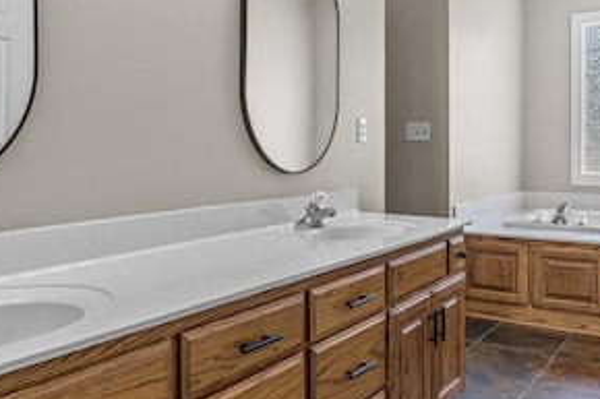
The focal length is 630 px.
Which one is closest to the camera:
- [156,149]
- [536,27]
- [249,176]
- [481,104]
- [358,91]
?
[156,149]

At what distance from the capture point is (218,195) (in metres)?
2.01

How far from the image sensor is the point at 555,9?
15.2 ft

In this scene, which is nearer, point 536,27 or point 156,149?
point 156,149

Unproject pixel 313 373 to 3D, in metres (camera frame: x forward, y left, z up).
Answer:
(1.54, -0.04, -0.42)

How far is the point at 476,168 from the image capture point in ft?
13.0

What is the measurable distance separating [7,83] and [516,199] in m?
3.99

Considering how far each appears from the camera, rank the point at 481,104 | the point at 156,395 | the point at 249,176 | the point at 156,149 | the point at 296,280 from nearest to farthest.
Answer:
the point at 156,395
the point at 296,280
the point at 156,149
the point at 249,176
the point at 481,104

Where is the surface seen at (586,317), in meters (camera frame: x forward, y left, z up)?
(3.43, -1.59, -0.65)

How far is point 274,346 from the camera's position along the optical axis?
1.40 meters

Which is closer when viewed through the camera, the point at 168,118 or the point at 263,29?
the point at 168,118

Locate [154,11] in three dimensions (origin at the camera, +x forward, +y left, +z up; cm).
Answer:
(178, 41, 54)

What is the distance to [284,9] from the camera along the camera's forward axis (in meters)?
2.25

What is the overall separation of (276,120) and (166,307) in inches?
45.9

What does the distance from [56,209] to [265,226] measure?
0.78 meters

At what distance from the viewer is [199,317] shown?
1211mm

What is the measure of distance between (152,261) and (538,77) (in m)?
3.99

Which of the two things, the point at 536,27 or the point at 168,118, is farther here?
the point at 536,27

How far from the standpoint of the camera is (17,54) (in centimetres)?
145

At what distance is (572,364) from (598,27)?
8.96 ft

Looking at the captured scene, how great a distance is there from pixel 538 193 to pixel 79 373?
4385 mm

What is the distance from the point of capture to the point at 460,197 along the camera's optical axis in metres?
3.73

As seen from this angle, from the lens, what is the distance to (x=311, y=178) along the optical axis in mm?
2437
